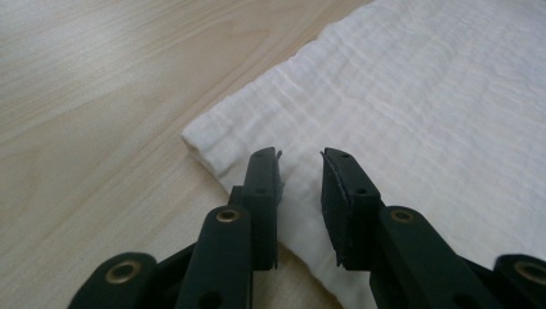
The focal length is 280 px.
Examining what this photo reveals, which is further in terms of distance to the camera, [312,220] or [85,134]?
[85,134]

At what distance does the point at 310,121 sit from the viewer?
0.401 feet

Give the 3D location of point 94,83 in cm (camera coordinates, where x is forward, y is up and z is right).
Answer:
(13.6, 3.5, -8.7)

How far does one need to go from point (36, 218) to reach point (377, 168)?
12.8 cm

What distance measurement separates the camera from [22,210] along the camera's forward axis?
0.101m

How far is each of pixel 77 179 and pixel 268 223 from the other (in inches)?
3.35

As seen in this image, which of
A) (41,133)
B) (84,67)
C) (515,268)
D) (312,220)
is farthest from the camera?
(84,67)

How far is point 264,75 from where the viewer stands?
0.142 m

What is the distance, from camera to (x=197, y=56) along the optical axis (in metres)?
0.154

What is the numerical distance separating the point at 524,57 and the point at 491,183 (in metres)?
0.133

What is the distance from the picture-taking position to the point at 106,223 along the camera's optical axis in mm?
102

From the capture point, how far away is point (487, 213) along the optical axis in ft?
0.333

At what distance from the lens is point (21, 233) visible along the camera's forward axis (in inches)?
3.83

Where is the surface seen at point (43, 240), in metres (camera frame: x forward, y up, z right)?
(0.097, -0.030, -0.081)

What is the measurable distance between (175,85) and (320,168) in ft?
0.280

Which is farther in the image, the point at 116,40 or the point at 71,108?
the point at 116,40

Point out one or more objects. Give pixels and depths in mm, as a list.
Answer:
- cloth (417, 97): 150 mm

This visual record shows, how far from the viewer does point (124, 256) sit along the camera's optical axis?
6.1 cm
